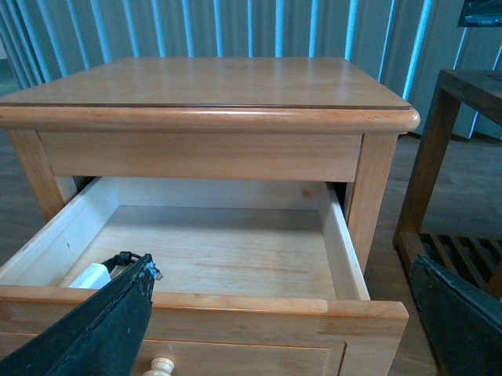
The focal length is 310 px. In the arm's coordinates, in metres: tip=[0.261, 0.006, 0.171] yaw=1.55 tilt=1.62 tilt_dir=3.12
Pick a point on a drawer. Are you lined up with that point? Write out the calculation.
Drawer: at (341, 244)
Spot straight below the gripper: below the picture
Gap right in the picture ≈ 0.084 m
Gap up in the picture ≈ 0.193 m
Picture right, in the arm's axes = (cos(yaw), sin(yaw)) = (cos(1.55), sin(1.55)) = (0.021, 1.000)
Picture up, in the arm's axes = (-sin(yaw), cos(yaw)) = (-1.000, 0.021)
Move = gap right × picture right + gap up × picture up = 0.084 × (0.021, 1.000) + 0.193 × (-1.000, 0.021) = (-0.191, 0.088) m
New position = tip + move = (0.261, 0.006) + (-0.191, 0.088) = (0.070, 0.094) m
Length of the move = √((-0.191)² + 0.088²) = 0.210 m
Lined up (within 0.02 m)? 0.210 ≥ 0.02, so no
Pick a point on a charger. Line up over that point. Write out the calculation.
Charger: at (92, 276)
Spot straight below the gripper: below the picture
Gap right in the picture ≈ -0.183 m
Gap up in the picture ≈ 0.174 m
Picture right, in the arm's axes = (cos(yaw), sin(yaw)) = (cos(1.55), sin(1.55)) = (0.021, 1.000)
Picture up, in the arm's axes = (-sin(yaw), cos(yaw)) = (-1.000, 0.021)
Move = gap right × picture right + gap up × picture up = -0.183 × (0.021, 1.000) + 0.174 × (-1.000, 0.021) = (-0.178, -0.179) m
New position = tip + move = (0.261, 0.006) + (-0.178, -0.179) = (0.083, -0.173) m
Length of the move = √((-0.178)² + (-0.179)²) = 0.252 m
Lined up to begin with (within 0.02 m)? 0.252 ≥ 0.02, so no
